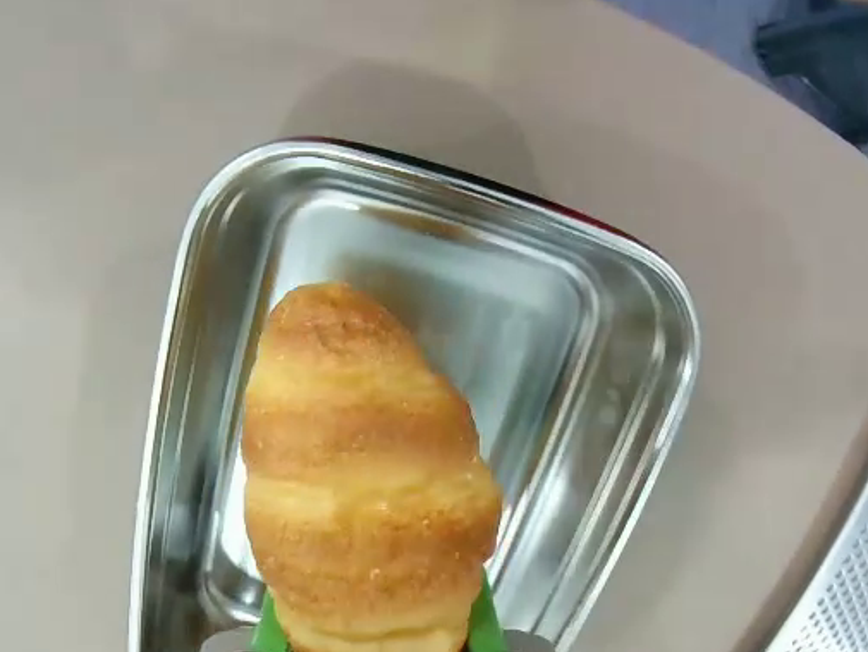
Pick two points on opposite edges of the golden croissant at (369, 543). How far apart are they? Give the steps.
Actual size ≈ 4.5 cm
Edge pixels: (251, 550), (495, 537)
Size in the image = √((495 - 251)² + (550 - 537)²) = 244 px
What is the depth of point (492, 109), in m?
0.171
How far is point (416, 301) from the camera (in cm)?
18.9
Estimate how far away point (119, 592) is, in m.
0.236
